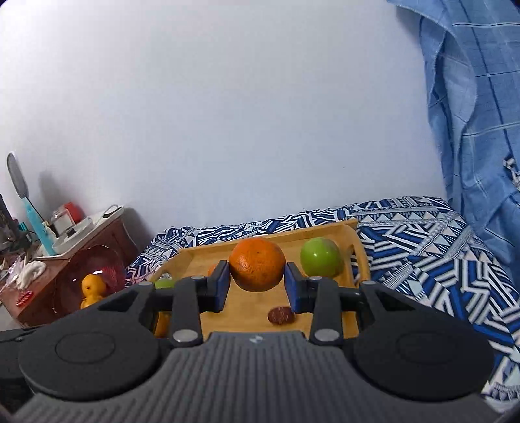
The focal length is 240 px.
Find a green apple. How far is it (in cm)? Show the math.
Position in the image: (320, 257)
Edges: (299, 255), (344, 259)
Size in the image = sqrt((344 - 299)^2 + (259 - 255)^2) = 45 px
Actual size: about 6.2 cm
Distance = focal length * actual size / size in the image = 240 * 6.2 / 45 = 33.1 cm
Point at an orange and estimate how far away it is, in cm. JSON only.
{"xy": [257, 264], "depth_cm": 13.4}
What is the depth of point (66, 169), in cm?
77.2
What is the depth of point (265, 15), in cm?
41.6
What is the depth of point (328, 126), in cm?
50.7
